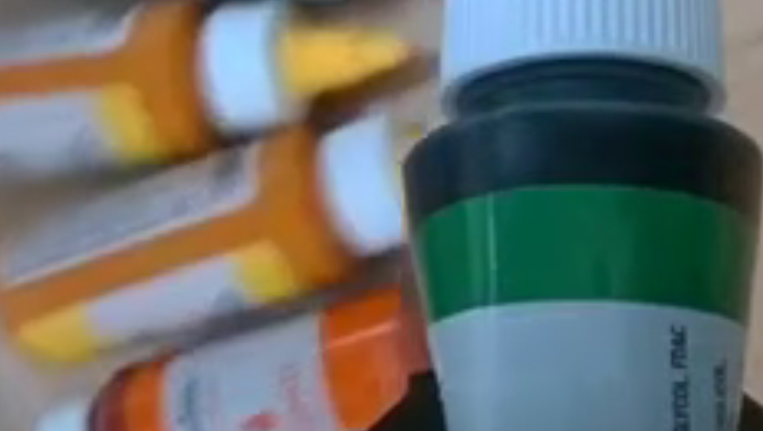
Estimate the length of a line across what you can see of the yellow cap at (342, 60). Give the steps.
Real size ≈ 2.7 cm
Endpoints: (281, 60), (409, 60)
Size in pixels = 409 - 281 = 128 px
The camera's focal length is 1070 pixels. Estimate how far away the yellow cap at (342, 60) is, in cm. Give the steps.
Distance from the camera = focal length × real size / size in pixels = 1070 × 2.7 / 128 = 22.6 cm
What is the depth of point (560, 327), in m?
0.083
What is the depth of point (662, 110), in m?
0.087
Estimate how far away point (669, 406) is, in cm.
8.3
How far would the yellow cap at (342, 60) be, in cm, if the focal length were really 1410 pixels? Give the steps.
Distance from the camera = focal length × real size / size in pixels = 1410 × 2.7 / 128 = 29.7 cm
